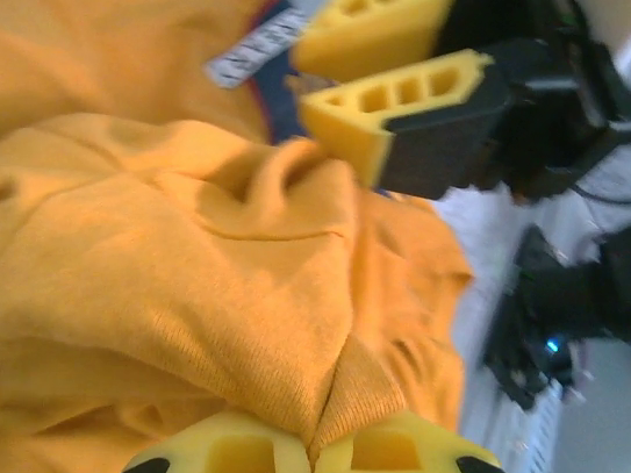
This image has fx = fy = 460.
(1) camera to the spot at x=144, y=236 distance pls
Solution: around 9.2 cm
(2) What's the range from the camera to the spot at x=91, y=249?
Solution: around 9.0 cm
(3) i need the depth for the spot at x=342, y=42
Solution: around 17.9 cm
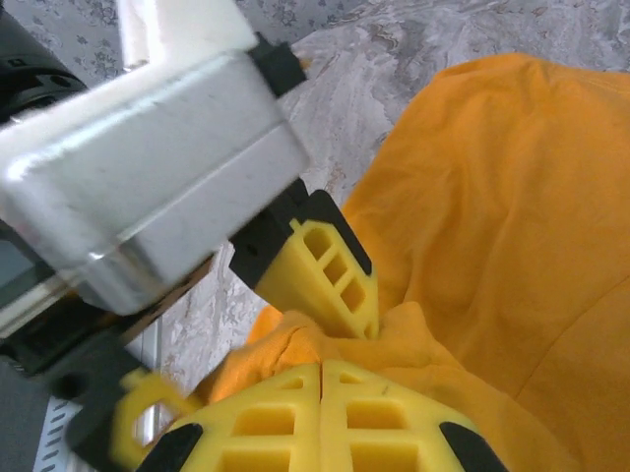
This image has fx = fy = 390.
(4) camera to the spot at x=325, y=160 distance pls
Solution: around 40.7 cm
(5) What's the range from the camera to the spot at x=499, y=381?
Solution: around 21.7 cm
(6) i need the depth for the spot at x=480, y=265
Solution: around 26.0 cm
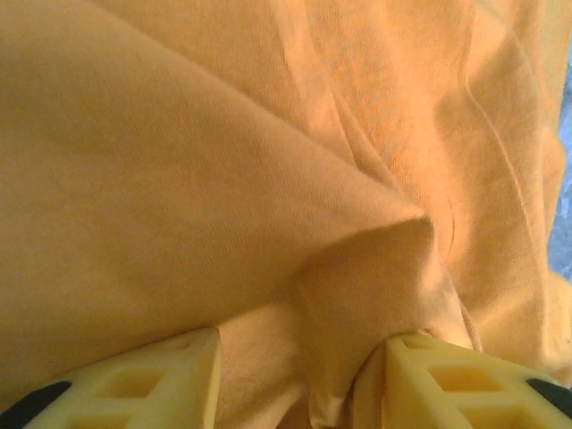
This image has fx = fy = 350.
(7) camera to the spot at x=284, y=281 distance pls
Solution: around 8.7 cm
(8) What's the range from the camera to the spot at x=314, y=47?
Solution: around 8.6 cm
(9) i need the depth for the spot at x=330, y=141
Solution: around 8.8 cm
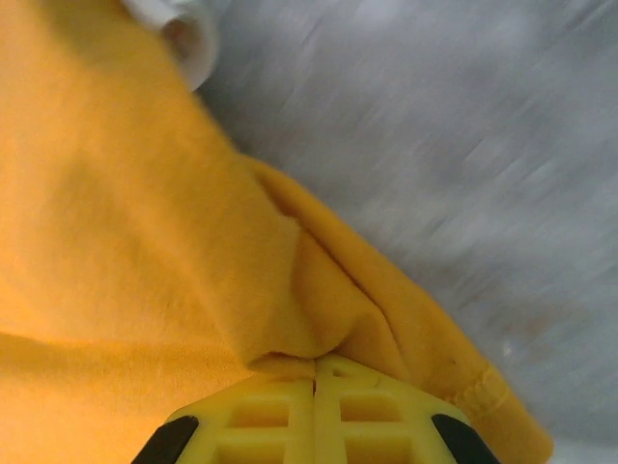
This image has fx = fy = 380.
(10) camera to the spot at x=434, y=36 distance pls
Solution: around 7.6 cm
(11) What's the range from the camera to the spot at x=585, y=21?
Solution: around 7.0 cm
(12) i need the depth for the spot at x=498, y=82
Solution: around 7.5 cm
